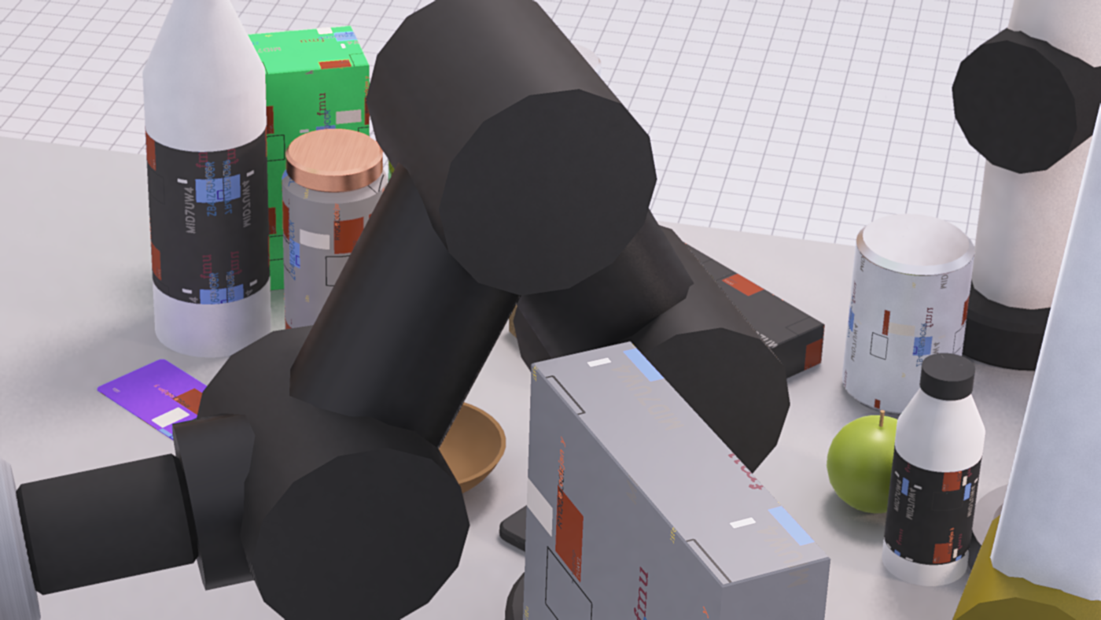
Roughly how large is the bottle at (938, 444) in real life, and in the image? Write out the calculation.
Actual size ≈ 14.0 cm
Endpoints: (921, 584), (950, 353)
Size in pixels = sqrt((950 - 921)^2 + (584 - 353)^2) = 233 px
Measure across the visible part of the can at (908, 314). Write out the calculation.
Actual size ≈ 7.2 cm
Endpoints: (849, 307), (965, 322)
Size in pixels = sqrt((965 - 849)^2 + (322 - 307)^2) = 117 px
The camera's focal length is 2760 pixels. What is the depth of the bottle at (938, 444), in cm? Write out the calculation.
Depth = focal length * actual size / size in pixels = 2760 * 14.0 / 233 = 165.8 cm
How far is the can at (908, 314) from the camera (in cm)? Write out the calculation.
Depth = focal length * actual size / size in pixels = 2760 * 7.2 / 117 = 169.8 cm
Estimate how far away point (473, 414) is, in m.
1.690
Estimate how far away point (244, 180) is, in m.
1.728
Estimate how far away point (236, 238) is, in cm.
174.4
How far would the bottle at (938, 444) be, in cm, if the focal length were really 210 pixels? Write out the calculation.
Depth = focal length * actual size / size in pixels = 210 * 14.0 / 233 = 12.6 cm
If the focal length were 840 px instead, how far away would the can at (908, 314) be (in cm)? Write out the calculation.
Depth = focal length * actual size / size in pixels = 840 * 7.2 / 117 = 51.7 cm
